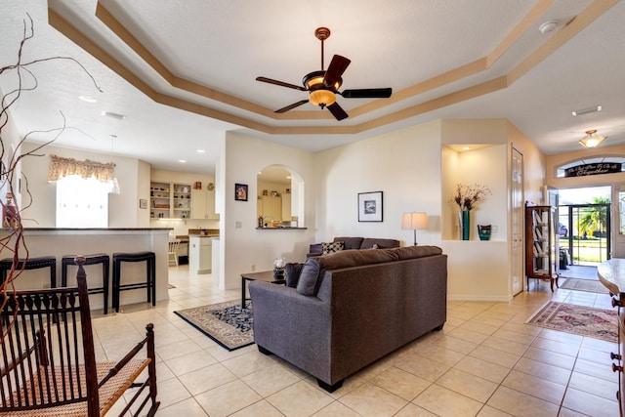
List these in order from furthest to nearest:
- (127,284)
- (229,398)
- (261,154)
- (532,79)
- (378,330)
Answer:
(261,154), (127,284), (532,79), (378,330), (229,398)

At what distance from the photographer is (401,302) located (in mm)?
2889

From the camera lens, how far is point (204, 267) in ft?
23.4

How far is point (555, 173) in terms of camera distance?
24.4 feet

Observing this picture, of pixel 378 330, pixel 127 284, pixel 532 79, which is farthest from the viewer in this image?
pixel 127 284

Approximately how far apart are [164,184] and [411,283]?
827 cm

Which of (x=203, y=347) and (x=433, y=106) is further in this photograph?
(x=433, y=106)

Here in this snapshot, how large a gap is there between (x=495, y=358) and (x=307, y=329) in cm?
181

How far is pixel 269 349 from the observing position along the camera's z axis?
2805 millimetres

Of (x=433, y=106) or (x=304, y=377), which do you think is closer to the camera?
(x=304, y=377)

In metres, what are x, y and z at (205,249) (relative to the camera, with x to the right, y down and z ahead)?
(-2.45, 0.94, 7.18)

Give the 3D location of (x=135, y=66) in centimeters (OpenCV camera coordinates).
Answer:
(-199, -159, 352)

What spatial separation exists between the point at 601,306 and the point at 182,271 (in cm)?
801

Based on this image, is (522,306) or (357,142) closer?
(522,306)

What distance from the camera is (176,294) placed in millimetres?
5109

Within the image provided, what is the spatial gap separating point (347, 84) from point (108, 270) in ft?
13.4

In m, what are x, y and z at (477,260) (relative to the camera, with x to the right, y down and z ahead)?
(2.53, 0.79, 4.80)

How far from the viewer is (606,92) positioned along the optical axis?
12.9 feet

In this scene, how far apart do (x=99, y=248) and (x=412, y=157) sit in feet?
16.1

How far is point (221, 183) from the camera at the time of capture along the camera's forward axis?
5.57m

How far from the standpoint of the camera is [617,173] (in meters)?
6.79

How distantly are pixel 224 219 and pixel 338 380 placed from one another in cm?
369

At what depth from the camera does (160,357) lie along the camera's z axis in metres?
2.84
